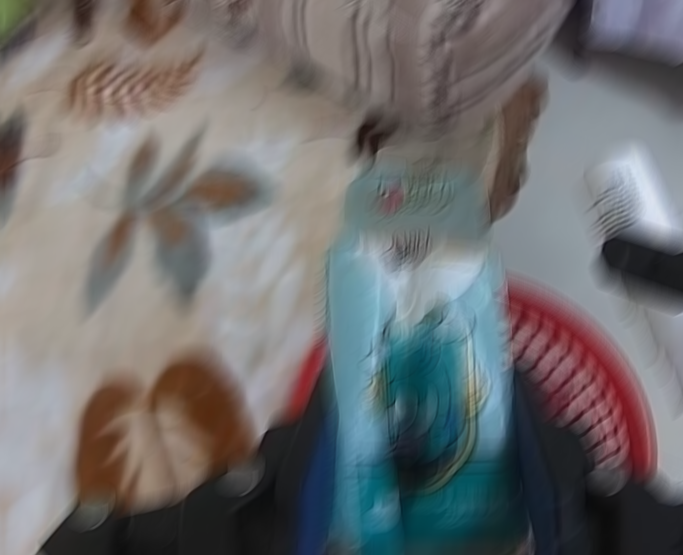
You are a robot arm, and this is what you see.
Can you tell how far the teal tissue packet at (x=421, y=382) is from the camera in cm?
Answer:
10.2 cm
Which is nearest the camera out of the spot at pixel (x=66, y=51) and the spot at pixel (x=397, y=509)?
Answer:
The spot at pixel (x=397, y=509)
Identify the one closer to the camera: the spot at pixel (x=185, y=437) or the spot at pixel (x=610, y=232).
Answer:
The spot at pixel (x=610, y=232)
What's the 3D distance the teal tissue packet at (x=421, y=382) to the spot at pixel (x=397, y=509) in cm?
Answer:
2.7 cm
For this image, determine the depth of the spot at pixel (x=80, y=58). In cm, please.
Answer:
46.9 cm
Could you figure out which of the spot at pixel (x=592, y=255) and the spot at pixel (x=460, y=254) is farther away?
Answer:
The spot at pixel (x=592, y=255)
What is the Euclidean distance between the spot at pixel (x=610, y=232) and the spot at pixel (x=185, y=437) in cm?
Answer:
22.1 cm
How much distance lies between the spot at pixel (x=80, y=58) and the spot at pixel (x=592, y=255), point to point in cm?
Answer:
98.2 cm
